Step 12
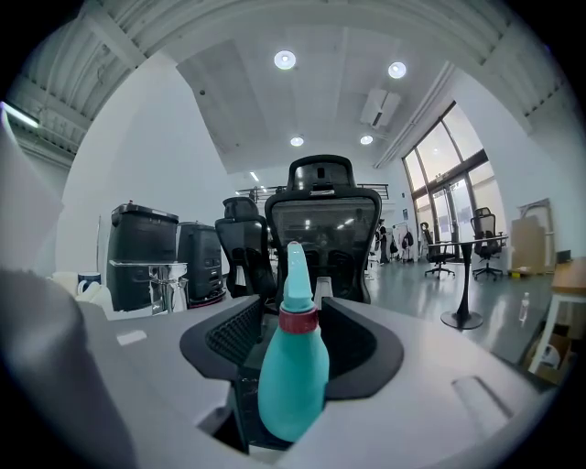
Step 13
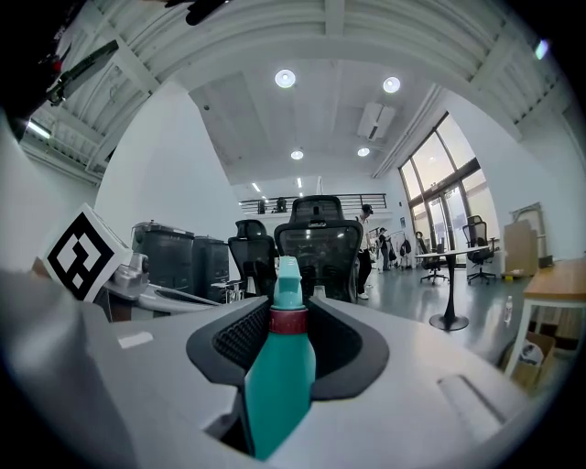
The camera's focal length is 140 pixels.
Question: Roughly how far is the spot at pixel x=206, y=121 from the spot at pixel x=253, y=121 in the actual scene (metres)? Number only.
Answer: 1.82

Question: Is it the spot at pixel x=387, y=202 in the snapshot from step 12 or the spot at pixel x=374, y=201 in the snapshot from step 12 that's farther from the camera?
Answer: spot at pixel x=387, y=202 in the snapshot from step 12

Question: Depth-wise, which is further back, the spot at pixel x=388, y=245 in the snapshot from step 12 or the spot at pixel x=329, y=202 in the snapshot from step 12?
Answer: spot at pixel x=388, y=245 in the snapshot from step 12

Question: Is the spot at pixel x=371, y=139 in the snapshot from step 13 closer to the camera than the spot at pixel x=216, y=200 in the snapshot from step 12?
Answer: No

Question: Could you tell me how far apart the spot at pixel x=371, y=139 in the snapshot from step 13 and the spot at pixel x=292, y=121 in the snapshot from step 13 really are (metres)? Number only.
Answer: 2.89

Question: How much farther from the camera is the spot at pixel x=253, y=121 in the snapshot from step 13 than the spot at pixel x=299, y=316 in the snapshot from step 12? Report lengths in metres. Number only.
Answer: 4.08

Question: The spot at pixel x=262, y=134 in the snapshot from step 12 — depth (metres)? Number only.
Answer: 4.88

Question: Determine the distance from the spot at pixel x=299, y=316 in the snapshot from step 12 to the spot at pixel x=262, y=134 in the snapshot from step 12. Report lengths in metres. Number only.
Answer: 6.37

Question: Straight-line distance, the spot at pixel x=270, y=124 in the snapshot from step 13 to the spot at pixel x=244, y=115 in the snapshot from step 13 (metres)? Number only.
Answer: 1.02

